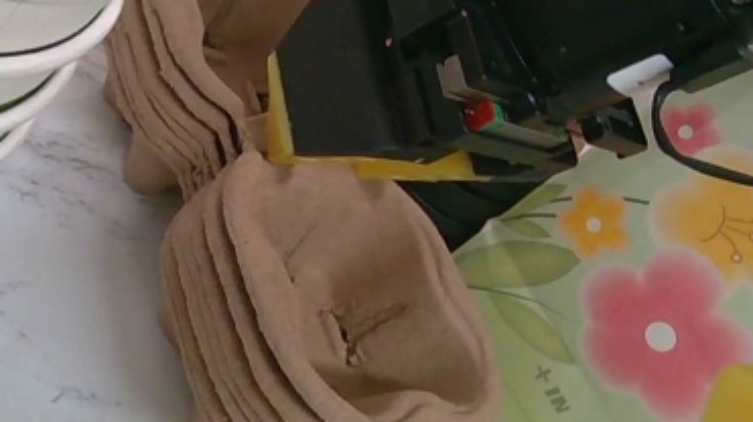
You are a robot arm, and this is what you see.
Tell me the distance from the viewpoint to the green floral card.

0.325 metres

How far to the side of the end effector does the green floral card lie?

right 0.136 metres

